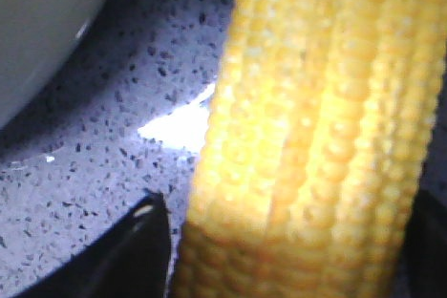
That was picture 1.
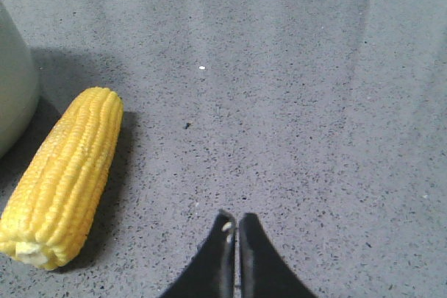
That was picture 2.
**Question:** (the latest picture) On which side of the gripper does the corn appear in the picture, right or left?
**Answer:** left

